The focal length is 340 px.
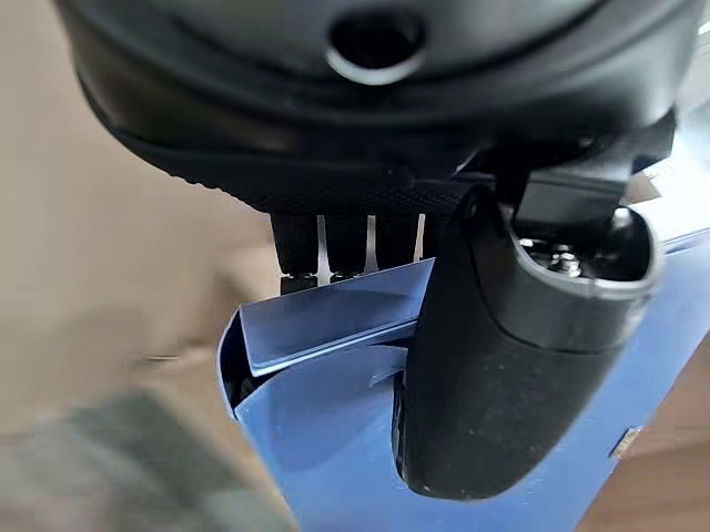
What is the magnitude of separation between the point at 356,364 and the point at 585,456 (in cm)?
17.4

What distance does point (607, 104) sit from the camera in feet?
0.155

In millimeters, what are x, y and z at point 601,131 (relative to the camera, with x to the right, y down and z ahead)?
(35, -22, 51)

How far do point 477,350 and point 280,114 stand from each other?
2.02 inches

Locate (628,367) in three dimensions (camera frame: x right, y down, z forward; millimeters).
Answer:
(118, 41, 154)

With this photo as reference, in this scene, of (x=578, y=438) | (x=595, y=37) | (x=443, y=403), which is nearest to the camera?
(x=595, y=37)

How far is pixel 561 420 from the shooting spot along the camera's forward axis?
0.066 meters

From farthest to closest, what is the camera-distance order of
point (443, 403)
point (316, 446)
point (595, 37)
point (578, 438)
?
1. point (578, 438)
2. point (316, 446)
3. point (443, 403)
4. point (595, 37)

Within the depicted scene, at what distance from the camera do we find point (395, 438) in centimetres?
9.8

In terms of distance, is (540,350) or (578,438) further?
(578,438)

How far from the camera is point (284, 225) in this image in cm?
11.7

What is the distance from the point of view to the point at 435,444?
7.7 cm

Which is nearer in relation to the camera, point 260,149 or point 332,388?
point 260,149

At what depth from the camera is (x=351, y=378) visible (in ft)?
0.314

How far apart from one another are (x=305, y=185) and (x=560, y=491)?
239 millimetres

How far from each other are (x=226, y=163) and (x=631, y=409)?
219mm

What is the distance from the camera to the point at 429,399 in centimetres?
7.4

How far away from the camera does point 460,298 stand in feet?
0.200

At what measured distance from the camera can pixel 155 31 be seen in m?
0.043

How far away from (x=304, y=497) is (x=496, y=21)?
6.19 inches

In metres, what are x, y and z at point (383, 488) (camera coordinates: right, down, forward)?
(0.005, 0.089, 0.142)

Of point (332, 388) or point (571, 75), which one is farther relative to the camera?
point (332, 388)
